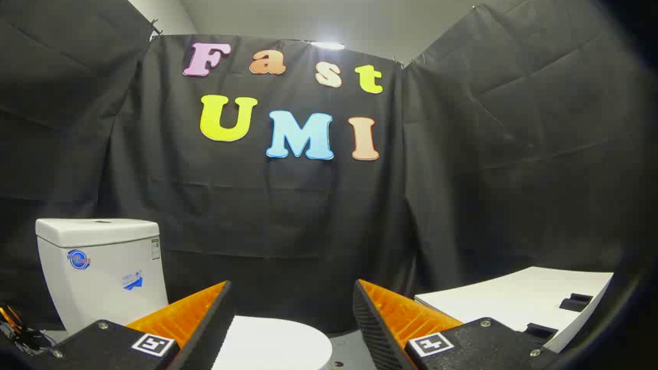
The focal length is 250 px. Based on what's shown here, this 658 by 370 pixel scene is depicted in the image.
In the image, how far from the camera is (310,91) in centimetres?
146.4

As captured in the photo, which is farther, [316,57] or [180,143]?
[316,57]

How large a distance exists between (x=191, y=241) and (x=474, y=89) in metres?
1.618

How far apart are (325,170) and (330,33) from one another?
2583 mm

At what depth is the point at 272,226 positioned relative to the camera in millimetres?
1178

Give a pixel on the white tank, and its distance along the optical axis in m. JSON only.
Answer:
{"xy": [101, 269], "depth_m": 0.319}

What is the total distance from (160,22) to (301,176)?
2869 mm

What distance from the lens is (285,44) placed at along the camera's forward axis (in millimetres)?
1552

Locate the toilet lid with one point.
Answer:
(271, 354)

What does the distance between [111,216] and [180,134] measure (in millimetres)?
636

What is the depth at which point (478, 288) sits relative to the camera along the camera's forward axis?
0.429 metres

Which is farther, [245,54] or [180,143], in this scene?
[245,54]

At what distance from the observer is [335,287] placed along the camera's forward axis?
3.891 feet

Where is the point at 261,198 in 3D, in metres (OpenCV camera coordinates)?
(-0.330, 0.075, 1.203)

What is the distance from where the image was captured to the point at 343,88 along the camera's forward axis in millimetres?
1537

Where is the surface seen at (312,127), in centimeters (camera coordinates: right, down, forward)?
(-8.8, -37.5, 139.3)

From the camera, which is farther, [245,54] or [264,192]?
[245,54]

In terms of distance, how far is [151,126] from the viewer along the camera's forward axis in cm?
111.4

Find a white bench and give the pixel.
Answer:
(517, 304)

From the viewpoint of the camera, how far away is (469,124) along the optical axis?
1.030 m
